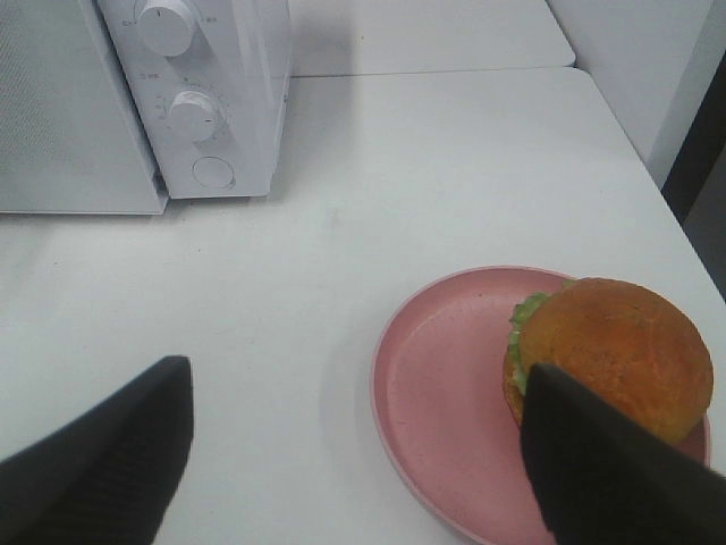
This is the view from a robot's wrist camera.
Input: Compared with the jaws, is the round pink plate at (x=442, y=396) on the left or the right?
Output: Right
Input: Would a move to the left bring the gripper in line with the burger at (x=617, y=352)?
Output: No
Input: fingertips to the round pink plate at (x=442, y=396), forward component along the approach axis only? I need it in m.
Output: Approximately 0.226 metres
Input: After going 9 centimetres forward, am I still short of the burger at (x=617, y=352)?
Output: Yes
